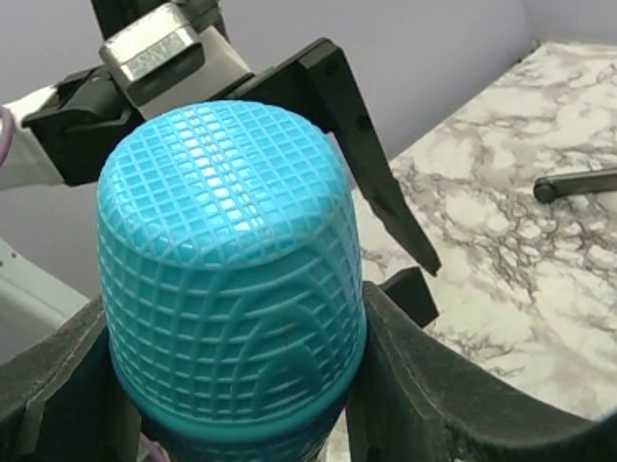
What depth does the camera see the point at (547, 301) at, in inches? 26
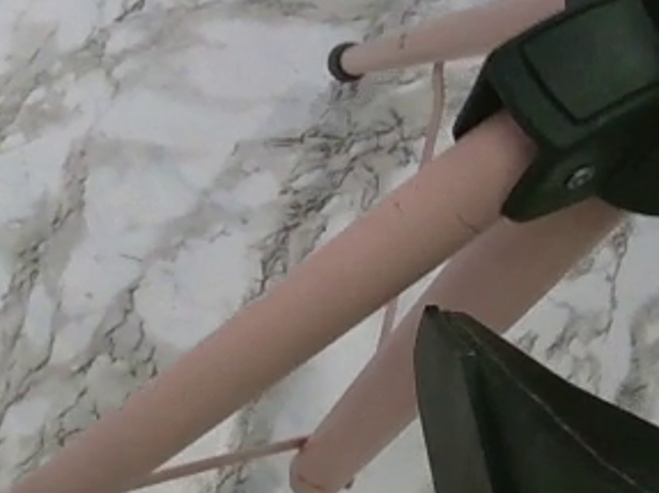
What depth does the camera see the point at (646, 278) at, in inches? 18
